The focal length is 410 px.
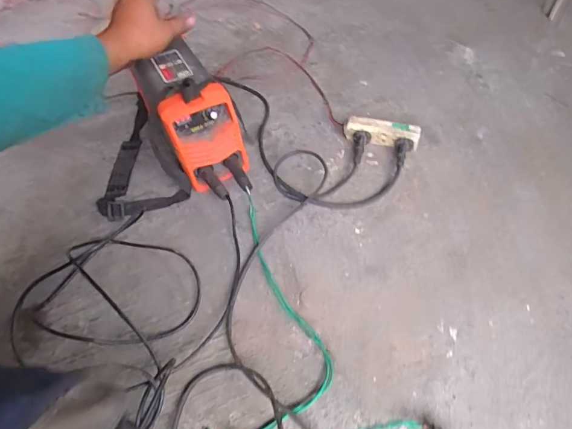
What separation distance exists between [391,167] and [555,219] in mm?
284

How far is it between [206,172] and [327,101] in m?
0.30

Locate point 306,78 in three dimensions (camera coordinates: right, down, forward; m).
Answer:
(0.046, -0.292, 0.876)

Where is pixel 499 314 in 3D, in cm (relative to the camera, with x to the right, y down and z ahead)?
(29.8, 14.0, 53.4)

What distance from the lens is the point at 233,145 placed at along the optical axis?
67.9 cm

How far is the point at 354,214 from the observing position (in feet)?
2.16

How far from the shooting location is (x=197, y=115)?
63.3 centimetres

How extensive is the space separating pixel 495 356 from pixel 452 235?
0.19m

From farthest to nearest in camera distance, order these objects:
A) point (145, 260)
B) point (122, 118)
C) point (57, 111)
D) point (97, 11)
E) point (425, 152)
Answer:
point (97, 11)
point (122, 118)
point (425, 152)
point (145, 260)
point (57, 111)

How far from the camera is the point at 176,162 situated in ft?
2.18

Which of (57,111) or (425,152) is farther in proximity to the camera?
(425,152)

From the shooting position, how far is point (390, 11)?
1073 mm

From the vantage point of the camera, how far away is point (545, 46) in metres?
0.95

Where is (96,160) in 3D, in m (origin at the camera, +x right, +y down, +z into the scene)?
(-0.338, -0.097, 0.788)

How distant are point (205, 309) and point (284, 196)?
22.0 centimetres

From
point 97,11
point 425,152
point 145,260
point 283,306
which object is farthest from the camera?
point 97,11

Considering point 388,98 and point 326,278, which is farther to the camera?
point 388,98

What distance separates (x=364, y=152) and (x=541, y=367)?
43.4 cm

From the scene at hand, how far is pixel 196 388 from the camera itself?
523mm

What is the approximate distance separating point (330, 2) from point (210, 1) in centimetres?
31.5

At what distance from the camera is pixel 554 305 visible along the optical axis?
532 mm

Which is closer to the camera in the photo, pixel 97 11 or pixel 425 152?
pixel 425 152

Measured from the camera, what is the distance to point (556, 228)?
1.987 ft
